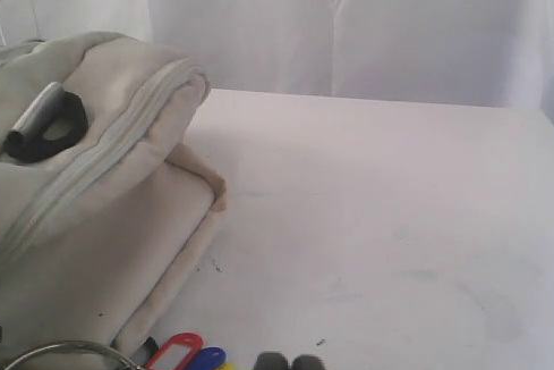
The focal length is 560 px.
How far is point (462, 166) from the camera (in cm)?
55.5
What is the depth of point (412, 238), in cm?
45.0
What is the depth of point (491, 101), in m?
0.75
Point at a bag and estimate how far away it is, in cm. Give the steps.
Pixel: (73, 244)
Opposite edges: (77, 36), (77, 338)
Size in the image = 338 - 36 = 302 px
Real size ≈ 17.0 cm
Depth = focal length · real size / size in the image = 560 · 17.0 / 302 = 31.5 cm
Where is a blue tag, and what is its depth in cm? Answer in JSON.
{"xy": [209, 358], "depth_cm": 32.8}
